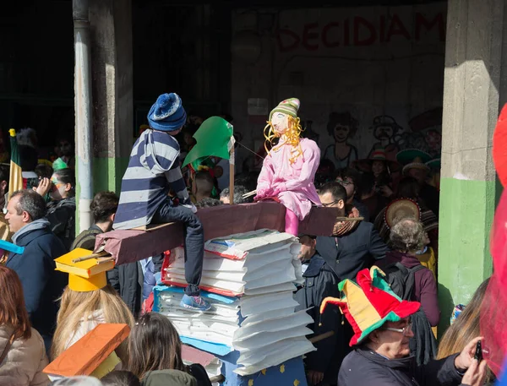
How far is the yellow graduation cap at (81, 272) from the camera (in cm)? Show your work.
Edge pixels: (55, 266), (114, 266)
True span ≈ 34.9 cm
Apparent span = 114 − 55 = 59 px
Focal length ≈ 760 px
Distance = focal length × true span / apparent span = 760 × 34.9 / 59 = 449.6 cm
